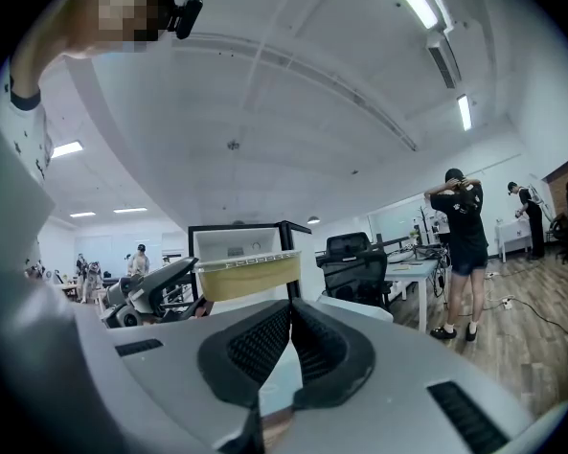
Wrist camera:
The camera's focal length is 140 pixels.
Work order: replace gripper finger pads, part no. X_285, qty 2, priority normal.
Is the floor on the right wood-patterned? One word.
Yes
Does point column 286, row 223 sit beyond the 40 centimetres mark from the camera? (Y/N)
Y
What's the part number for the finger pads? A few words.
X_285
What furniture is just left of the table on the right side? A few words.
A black office chair
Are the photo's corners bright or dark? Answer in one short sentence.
The corners of the photo are dark.
